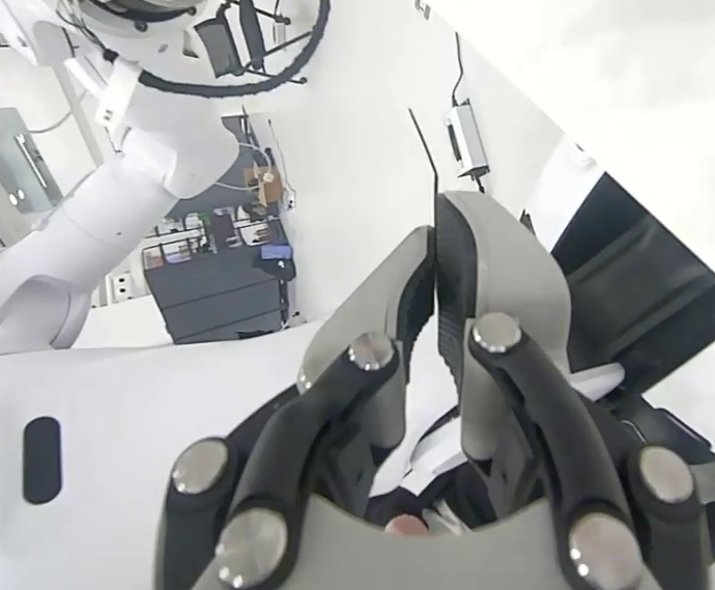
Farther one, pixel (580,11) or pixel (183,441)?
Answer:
Pixel (183,441).
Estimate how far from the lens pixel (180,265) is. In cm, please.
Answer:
502 centimeters.
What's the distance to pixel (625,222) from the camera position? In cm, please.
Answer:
78 centimeters.
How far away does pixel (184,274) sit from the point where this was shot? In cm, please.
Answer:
505 centimeters.
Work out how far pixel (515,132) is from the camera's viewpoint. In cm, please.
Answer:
139 centimeters.
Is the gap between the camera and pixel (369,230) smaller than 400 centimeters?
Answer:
Yes.
